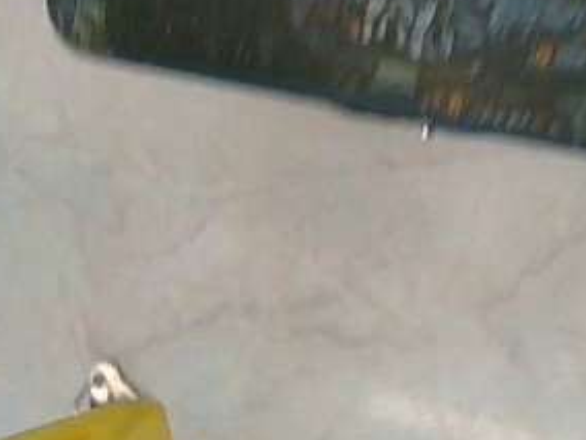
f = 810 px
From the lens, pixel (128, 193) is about 29.3 cm away.
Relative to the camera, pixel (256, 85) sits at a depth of 16.1 cm.
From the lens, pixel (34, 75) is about 31.3 cm away.
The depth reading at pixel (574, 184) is 20.0 cm.
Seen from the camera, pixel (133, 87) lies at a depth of 28.4 cm.
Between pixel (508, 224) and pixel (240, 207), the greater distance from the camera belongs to pixel (240, 207).
